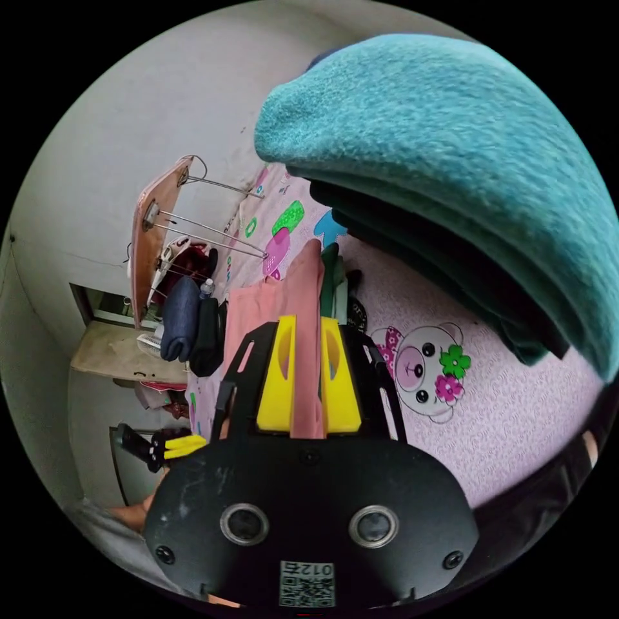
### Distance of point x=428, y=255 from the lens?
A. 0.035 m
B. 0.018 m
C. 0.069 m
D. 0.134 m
D. 0.134 m

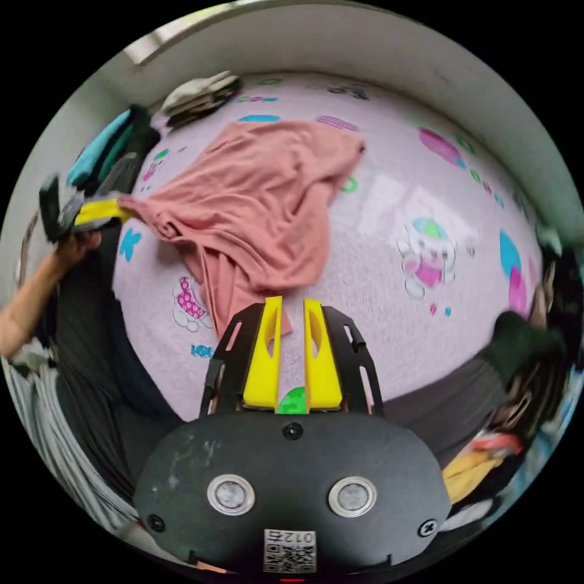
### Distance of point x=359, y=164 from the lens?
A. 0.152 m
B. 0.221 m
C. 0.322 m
C. 0.322 m

